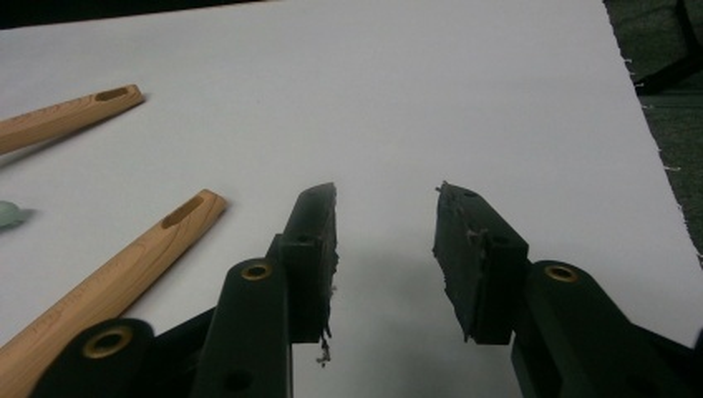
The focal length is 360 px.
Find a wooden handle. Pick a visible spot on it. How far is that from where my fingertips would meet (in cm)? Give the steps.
Where the fingertips would meet: at (379, 219), depth ≈ 11.2 cm
Wooden handle: at (101, 297), depth ≈ 14.3 cm
Forward = object depth - fingertip depth = 14.3 - 11.2 = 3.1 cm
Right of the fingertips ≈ -10.8 cm
Down from the fingertips ≈ 3.3 cm
Distance = √(forward² + right² + down²) = √(3.1² + (-10.8)² + 3.3²) = 11.7 cm
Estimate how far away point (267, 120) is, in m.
0.233
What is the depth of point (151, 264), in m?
0.156
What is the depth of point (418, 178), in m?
0.177
